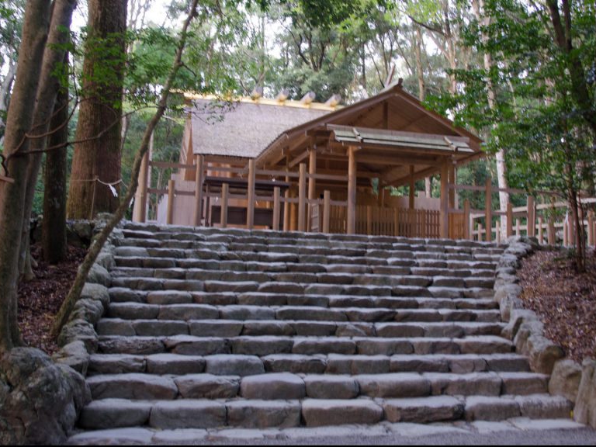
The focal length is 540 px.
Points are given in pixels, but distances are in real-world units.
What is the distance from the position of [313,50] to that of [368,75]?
3.35 metres

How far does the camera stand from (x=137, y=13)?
75.6ft

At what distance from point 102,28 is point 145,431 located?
7.79m

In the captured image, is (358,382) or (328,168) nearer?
(358,382)

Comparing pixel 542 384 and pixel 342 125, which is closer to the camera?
pixel 542 384

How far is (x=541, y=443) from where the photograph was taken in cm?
458

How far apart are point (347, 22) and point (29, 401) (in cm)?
982

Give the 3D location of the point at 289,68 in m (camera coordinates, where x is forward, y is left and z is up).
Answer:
(27.04, 0.44, 7.77)

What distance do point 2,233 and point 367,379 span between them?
155 inches

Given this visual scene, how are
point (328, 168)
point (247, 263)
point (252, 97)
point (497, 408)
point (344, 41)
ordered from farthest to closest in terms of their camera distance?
1. point (344, 41)
2. point (252, 97)
3. point (328, 168)
4. point (247, 263)
5. point (497, 408)

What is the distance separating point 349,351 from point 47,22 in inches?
192

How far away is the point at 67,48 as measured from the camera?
5740 millimetres

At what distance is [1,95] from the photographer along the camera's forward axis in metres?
22.9

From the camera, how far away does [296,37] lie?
27003mm

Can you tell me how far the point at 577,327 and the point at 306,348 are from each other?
11.3ft

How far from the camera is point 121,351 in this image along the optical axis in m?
5.76

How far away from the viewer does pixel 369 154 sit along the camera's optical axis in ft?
45.5

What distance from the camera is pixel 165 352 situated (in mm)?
5910

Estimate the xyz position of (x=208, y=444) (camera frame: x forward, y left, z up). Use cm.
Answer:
(431, 72, -176)

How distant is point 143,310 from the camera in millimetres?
6537

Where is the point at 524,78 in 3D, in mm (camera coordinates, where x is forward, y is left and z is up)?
(8493, -3600, 2295)

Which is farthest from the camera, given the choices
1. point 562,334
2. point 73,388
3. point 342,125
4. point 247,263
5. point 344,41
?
point 344,41

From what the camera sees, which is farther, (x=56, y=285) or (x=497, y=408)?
(x=56, y=285)
